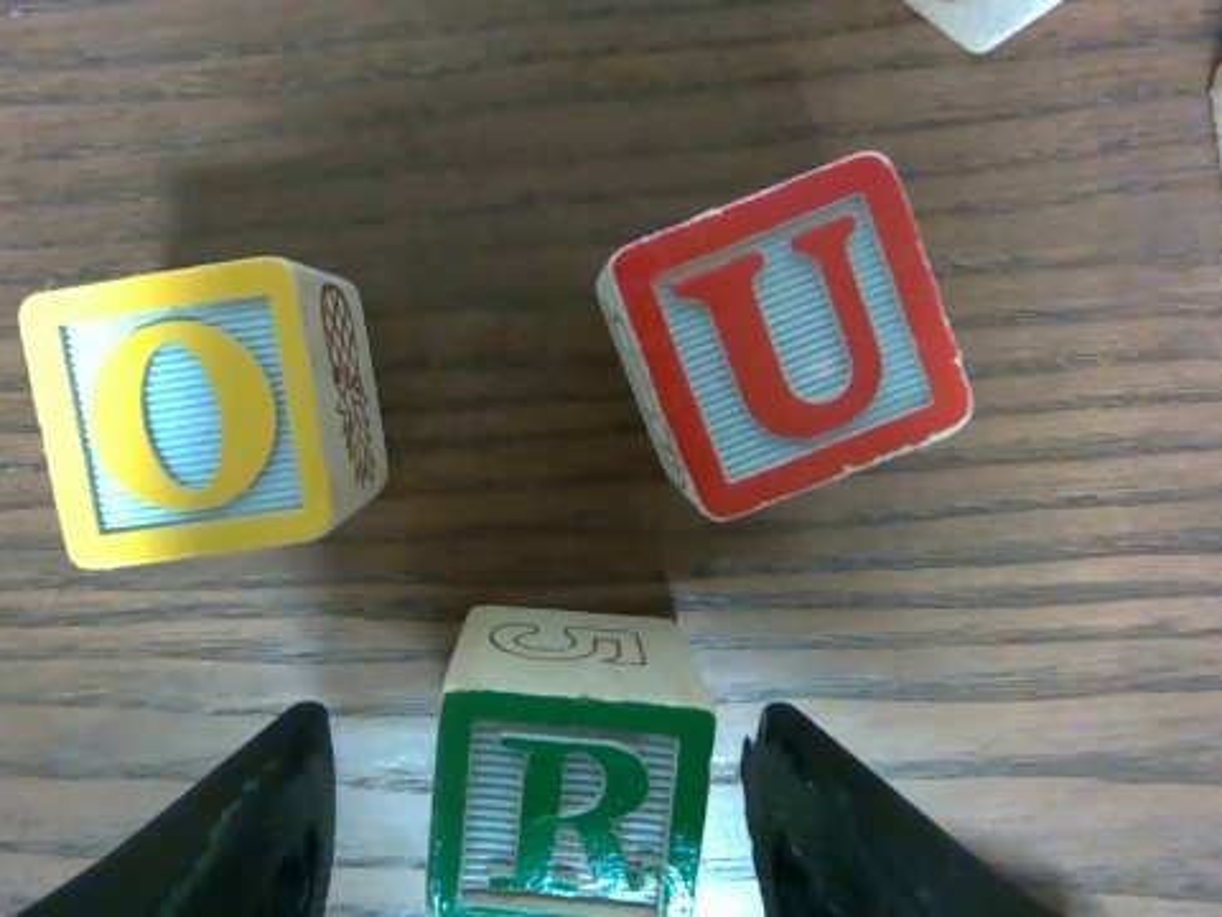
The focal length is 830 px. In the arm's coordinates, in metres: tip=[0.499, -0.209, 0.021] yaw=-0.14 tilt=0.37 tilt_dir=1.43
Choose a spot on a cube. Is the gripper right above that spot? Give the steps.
Cube: at (202, 368)
Where the gripper would land: (525, 751)
Gap right in the image ≈ -0.033 m
Gap up in the image ≈ 0.044 m
Image right, in the arm's axes = (cos(yaw), sin(yaw)) = (cos(-0.14), sin(-0.14)) = (0.990, -0.140)
Image up, in the arm's axes = (-sin(yaw), cos(yaw)) = (0.140, 0.990)
Move = gap right * image right + gap up * image up = -0.033 * (0.990, -0.140) + 0.044 * (0.140, 0.990) = (-0.027, 0.048) m
Goal = tip + move = (0.499, -0.209) + (-0.027, 0.048) = (0.472, -0.161) m
Distance to move = sqrt((-0.027)^2 + 0.048^2) = 0.055 m
Lined up (within 0.02 m)? 0.055 >= 0.02, so no
